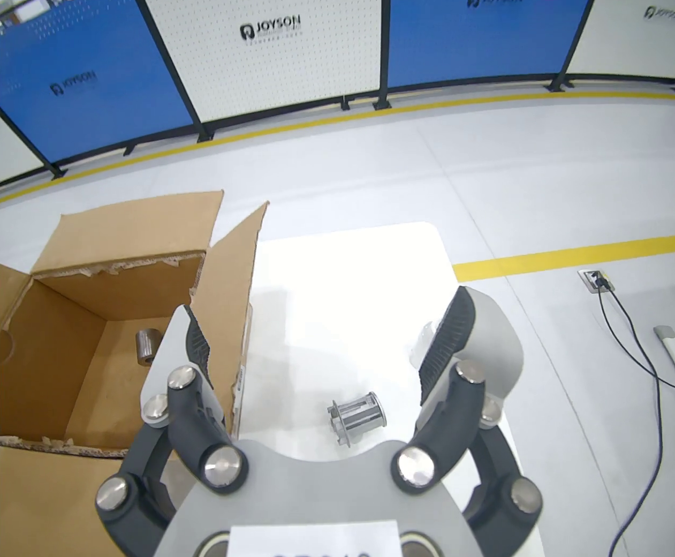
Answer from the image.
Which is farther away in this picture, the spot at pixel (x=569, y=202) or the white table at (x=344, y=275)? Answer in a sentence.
Between the spot at pixel (x=569, y=202) and the white table at (x=344, y=275), the object deeper in the scene is the spot at pixel (x=569, y=202).

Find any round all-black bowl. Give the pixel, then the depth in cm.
This photo doesn't show any round all-black bowl.

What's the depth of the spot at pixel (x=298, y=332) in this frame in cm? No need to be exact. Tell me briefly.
The spot at pixel (x=298, y=332) sits 42 cm from the camera.

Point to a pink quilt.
I can't answer that: there isn't a pink quilt in the photo.

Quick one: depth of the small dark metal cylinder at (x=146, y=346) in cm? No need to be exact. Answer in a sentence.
From the look of it, the small dark metal cylinder at (x=146, y=346) is 40 cm from the camera.

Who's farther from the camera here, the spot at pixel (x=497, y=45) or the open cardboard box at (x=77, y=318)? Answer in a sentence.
Of the spot at pixel (x=497, y=45) and the open cardboard box at (x=77, y=318), the more distant from the viewpoint is the spot at pixel (x=497, y=45).

